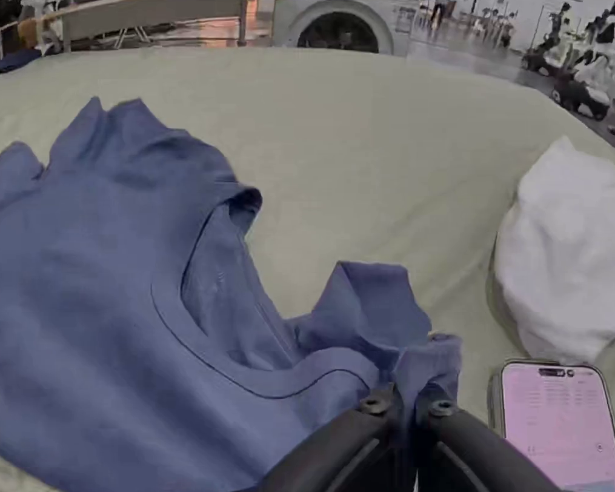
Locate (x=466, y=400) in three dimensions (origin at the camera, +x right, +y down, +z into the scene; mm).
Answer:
(87, 92, 172)

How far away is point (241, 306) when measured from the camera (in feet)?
0.608

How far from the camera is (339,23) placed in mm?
1239

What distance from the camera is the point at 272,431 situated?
13.6cm

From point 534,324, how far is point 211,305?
0.197m

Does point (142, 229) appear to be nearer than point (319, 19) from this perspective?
Yes

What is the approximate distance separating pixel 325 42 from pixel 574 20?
239.71 inches

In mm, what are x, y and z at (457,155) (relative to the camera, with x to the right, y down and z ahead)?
(180, -113, 385)

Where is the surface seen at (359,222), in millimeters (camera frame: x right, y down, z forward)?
(43, -20, 288)

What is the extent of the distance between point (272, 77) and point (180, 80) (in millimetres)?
173

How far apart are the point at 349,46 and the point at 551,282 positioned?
1411 millimetres

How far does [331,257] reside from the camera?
25.9 centimetres

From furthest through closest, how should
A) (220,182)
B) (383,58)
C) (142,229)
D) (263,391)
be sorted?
(383,58)
(220,182)
(142,229)
(263,391)

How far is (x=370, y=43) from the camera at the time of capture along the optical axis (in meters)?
1.272

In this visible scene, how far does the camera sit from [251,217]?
0.285 m

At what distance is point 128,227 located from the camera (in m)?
0.262

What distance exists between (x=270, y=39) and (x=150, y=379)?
4.906 feet

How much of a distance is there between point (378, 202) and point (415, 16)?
1.257 m

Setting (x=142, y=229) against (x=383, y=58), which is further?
(x=383, y=58)

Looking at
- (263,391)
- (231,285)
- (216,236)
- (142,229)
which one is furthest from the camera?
(142,229)

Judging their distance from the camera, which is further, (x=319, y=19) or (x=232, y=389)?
(x=319, y=19)

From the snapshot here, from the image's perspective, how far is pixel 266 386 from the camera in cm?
15.1

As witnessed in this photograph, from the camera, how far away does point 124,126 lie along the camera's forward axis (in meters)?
0.389
